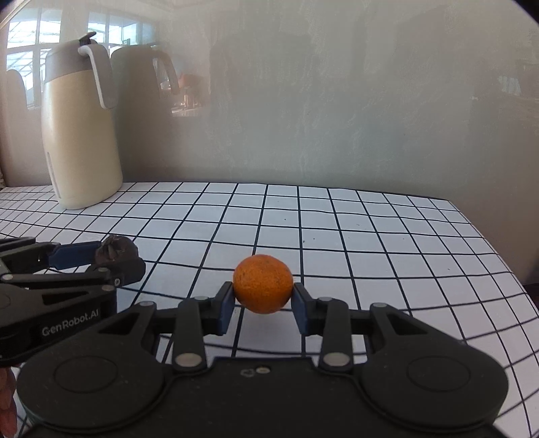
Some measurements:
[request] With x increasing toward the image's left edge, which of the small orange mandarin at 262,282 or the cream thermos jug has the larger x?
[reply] the cream thermos jug
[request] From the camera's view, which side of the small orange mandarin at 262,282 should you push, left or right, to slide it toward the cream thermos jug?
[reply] right
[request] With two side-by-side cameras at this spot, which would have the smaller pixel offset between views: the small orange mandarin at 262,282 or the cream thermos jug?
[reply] the cream thermos jug
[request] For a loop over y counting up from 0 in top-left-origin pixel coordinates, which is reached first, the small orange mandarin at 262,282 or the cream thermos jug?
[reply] the cream thermos jug
